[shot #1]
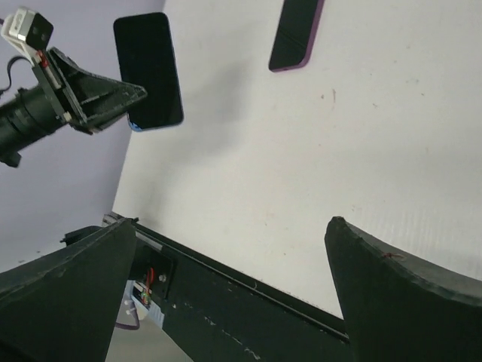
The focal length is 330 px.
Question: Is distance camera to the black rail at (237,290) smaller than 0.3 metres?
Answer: No

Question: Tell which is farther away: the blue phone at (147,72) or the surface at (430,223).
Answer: blue phone at (147,72)

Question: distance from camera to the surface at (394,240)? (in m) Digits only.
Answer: 0.29

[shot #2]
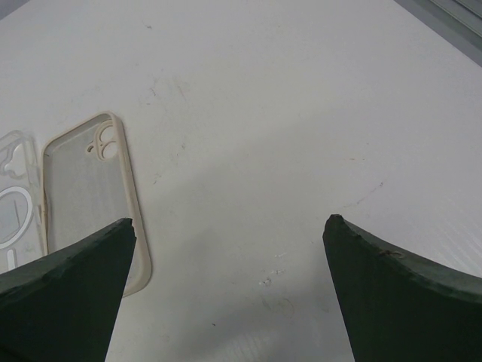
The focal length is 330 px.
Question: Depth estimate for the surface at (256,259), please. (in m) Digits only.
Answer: 0.20

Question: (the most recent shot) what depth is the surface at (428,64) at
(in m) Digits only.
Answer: 0.22

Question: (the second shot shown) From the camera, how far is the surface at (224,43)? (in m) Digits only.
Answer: 0.28

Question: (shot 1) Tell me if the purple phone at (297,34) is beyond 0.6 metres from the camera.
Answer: No

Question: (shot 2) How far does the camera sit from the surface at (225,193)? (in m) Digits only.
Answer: 0.22

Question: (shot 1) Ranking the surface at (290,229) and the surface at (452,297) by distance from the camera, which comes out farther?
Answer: surface at (290,229)

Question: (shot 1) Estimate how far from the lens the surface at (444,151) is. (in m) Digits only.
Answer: 0.28

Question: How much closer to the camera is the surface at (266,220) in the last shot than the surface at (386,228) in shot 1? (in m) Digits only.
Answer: 0.09

